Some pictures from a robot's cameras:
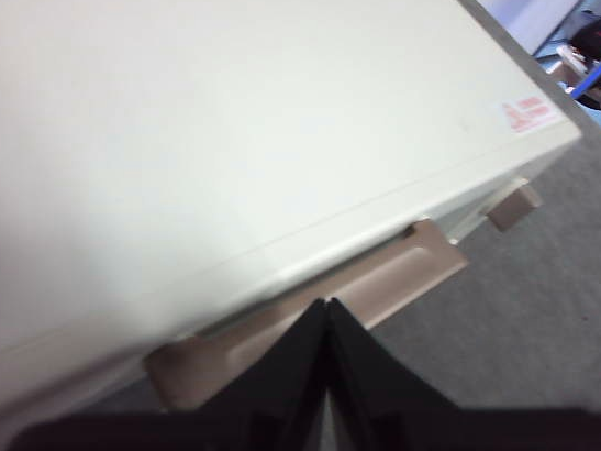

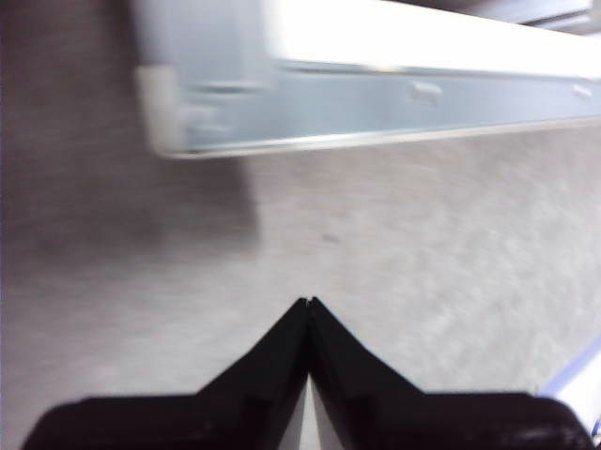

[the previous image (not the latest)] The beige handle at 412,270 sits 8 inches from the camera.
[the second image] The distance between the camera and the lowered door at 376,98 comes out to 5 inches.
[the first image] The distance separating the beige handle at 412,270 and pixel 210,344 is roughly 4 inches.
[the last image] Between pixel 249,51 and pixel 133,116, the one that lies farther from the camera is pixel 133,116.
